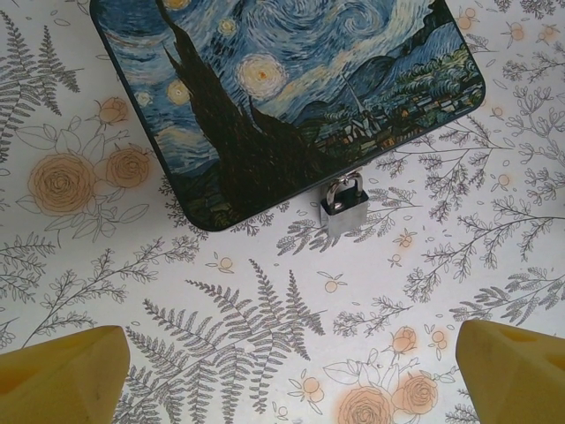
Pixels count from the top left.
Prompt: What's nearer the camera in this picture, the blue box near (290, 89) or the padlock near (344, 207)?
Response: The blue box.

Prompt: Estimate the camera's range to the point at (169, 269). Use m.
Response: 0.224m.

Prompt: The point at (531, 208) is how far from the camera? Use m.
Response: 0.266m.

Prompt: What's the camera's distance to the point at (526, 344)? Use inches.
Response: 2.9in.

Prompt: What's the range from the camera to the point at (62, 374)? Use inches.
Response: 2.7in.

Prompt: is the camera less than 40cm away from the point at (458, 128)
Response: Yes.

